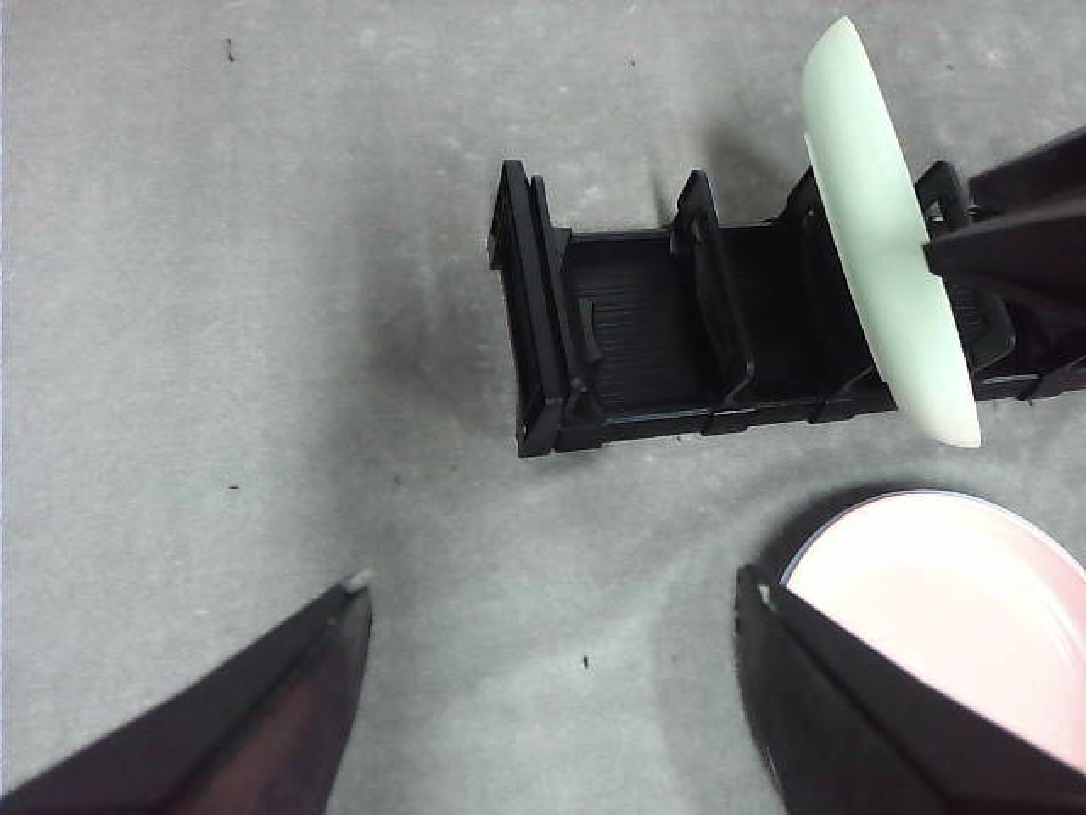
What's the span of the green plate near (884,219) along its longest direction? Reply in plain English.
About 17.4 cm.

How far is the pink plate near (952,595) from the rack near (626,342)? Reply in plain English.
Close to 21.3 cm.

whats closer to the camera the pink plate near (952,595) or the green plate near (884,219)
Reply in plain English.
The green plate, I think.

